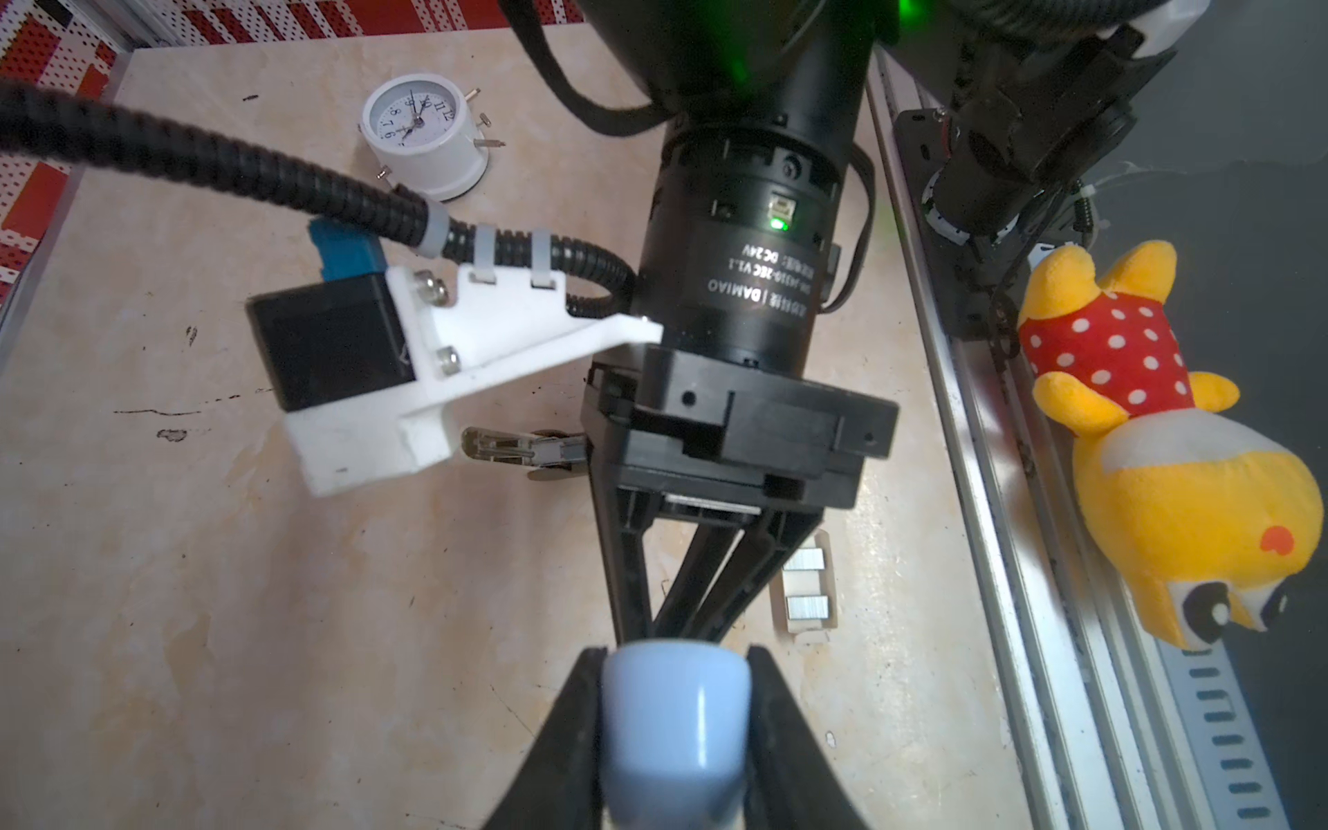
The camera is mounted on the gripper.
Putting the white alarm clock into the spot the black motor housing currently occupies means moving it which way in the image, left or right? Right
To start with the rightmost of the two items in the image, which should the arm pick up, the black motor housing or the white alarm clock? The black motor housing
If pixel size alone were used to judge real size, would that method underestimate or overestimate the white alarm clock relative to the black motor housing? Underestimate
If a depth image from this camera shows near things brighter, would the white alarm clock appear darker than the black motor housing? Yes
